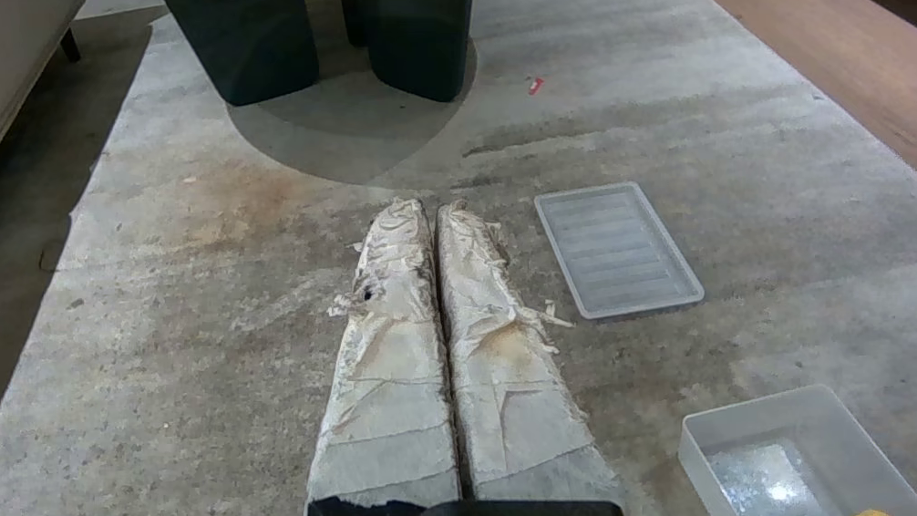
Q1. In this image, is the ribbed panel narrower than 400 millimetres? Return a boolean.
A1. True

